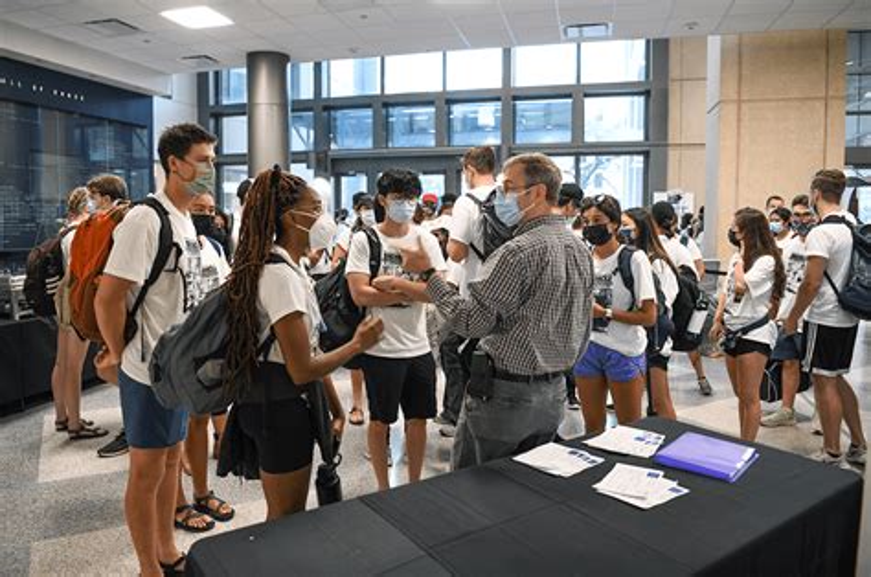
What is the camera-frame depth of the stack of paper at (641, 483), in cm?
153.5
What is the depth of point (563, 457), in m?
1.70
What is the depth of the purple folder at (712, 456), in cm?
170.1
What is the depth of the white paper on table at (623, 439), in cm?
184.2
